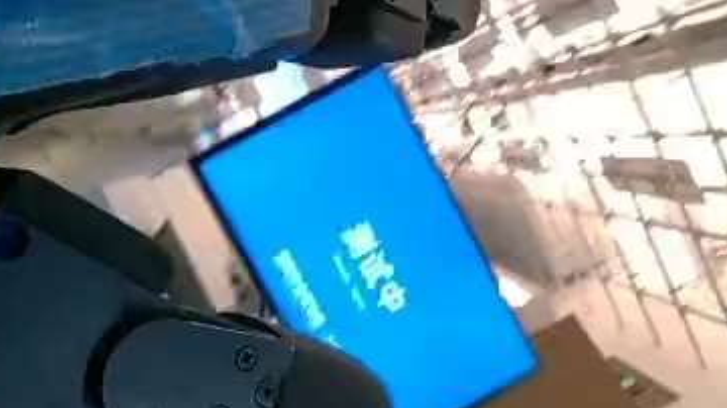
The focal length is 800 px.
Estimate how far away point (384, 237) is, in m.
1.206
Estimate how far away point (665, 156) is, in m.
4.802
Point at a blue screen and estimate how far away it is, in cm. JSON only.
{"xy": [370, 263], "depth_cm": 121.0}
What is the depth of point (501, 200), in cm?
610.7
